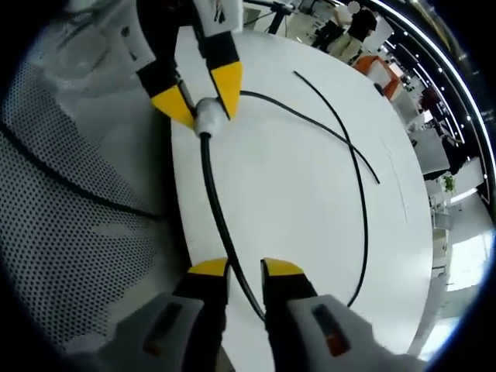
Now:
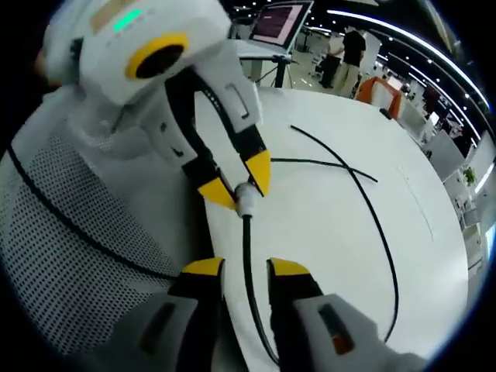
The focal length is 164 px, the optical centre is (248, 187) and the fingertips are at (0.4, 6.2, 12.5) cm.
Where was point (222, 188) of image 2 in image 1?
[179, 100]
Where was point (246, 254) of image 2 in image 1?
[208, 180]
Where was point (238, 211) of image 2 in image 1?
[195, 130]
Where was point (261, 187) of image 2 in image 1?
[227, 106]
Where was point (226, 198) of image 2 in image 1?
[183, 111]
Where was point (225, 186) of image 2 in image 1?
[185, 99]
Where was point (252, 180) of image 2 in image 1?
[219, 98]
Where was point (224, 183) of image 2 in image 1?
[183, 95]
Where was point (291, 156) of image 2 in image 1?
[272, 96]
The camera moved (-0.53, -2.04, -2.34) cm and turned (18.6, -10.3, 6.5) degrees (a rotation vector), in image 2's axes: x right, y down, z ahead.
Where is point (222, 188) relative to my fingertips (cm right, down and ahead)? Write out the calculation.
Same point in image 1: (179, 100)
Lens distortion: too large to triangulate
Estimated depth: about 13.4 cm
Right of the camera = (x - centre x) * depth / focal length = (222 - 248) * 13.4 / 164 = -2.1 cm
Down from the camera = (y - centre y) * depth / focal length = (188 - 187) * 13.4 / 164 = 0.1 cm
From the fingertips = (right, down, depth) - fingertips = (-2.1, 0.1, 13.4) - (0.4, 6.2, 12.5) = (-2.5, -6.1, 0.9) cm
If I closed now, would that point be between the fingertips? no
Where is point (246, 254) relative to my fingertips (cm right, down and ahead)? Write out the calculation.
Same point in image 1: (208, 180)
Lens distortion: too large to triangulate
Estimated depth: about 11.4 cm
Right of the camera: about -0.1 cm
Down from the camera: about 5.0 cm
From the fingertips = (right, down, depth) - fingertips = (-0.1, 5.0, 11.4) - (0.4, 6.2, 12.5) = (-0.5, -1.2, -1.1) cm
If I closed now, would that point be between the fingertips? maybe
